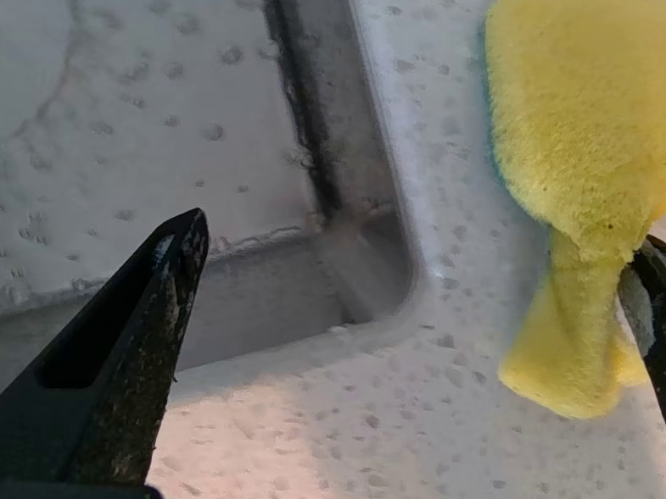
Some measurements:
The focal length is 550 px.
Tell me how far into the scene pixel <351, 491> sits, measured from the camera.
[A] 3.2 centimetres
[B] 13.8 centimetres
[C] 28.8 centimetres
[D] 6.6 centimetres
B
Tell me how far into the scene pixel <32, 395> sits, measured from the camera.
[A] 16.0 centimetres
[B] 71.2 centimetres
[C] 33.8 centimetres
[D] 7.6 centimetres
D
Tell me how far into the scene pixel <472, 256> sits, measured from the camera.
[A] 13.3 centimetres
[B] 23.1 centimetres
A
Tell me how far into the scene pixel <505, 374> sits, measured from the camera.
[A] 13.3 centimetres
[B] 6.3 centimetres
A
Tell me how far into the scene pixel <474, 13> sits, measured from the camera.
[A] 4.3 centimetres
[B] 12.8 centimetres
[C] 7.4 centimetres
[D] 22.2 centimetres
B
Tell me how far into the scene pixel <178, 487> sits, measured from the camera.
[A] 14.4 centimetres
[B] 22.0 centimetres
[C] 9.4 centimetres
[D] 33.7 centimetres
A
